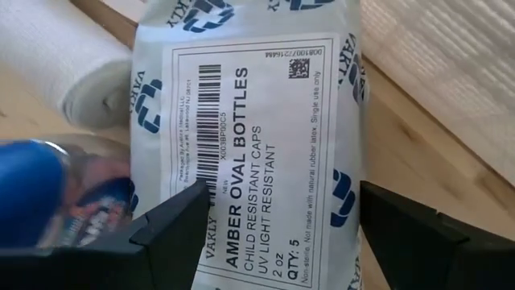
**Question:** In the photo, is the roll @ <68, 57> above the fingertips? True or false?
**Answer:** True.

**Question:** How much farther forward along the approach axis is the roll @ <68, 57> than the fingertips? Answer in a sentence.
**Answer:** To be level with the roll @ <68, 57>, the gripper must still advance 0.035 m.

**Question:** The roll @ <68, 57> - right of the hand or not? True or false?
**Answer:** false

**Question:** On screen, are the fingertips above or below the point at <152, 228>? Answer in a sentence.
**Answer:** In the photo, the fingertips are above the point at <152, 228>.

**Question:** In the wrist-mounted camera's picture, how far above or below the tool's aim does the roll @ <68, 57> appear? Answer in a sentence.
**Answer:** In the end effector frame, the vertical misalignment between the approach axis and the roll @ <68, 57> is 0.053 m up.

